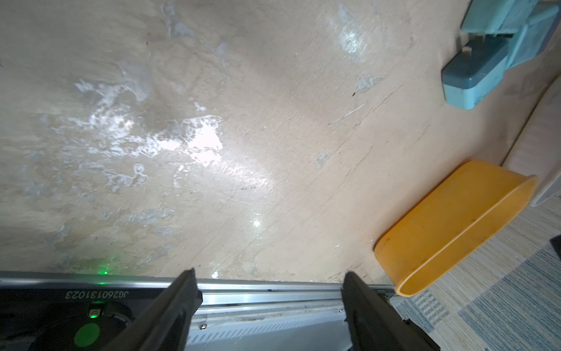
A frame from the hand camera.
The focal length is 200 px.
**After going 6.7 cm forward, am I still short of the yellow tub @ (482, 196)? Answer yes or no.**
yes

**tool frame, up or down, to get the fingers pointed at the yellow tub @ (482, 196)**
down

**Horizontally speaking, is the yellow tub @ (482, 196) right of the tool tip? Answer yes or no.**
yes

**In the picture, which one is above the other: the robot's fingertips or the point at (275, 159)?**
the point at (275, 159)

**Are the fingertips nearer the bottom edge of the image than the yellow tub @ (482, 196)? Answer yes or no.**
yes

